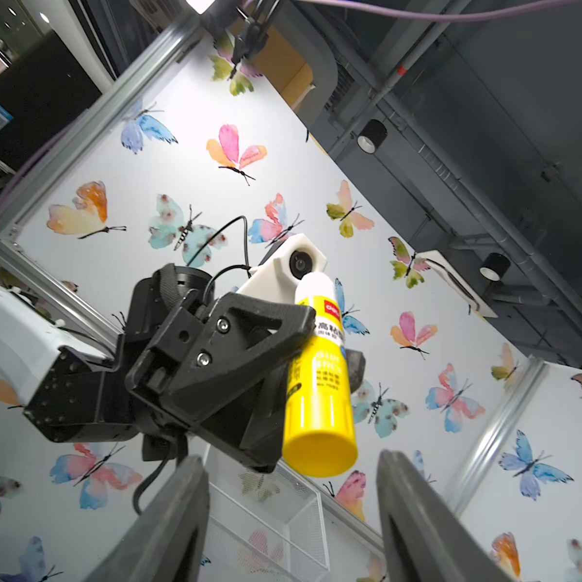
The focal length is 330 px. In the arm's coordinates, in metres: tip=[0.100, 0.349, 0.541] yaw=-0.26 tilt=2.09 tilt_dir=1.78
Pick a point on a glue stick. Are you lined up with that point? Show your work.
Glue stick: at (320, 393)
Where the gripper would land if lowered straight down: (288, 474)
Offset right in the picture ≈ -0.004 m
Offset up in the picture ≈ 0.011 m
Picture right, in the arm's axes = (cos(yaw), sin(yaw)) = (cos(-0.26), sin(-0.26)) = (0.966, -0.257)
Picture up, in the arm's axes = (-sin(yaw), cos(yaw)) = (0.257, 0.966)
Move = offset right × picture right + offset up × picture up = -0.004 × (0.966, -0.257) + 0.011 × (0.257, 0.966) = (-0.001, 0.012) m
Target = tip + move = (0.100, 0.349) + (-0.001, 0.012) = (0.099, 0.361) m
Distance to move = √((-0.001)² + 0.012²) = 0.012 m
Lined up (within 0.02 m)? 0.012 < 0.02, so yes
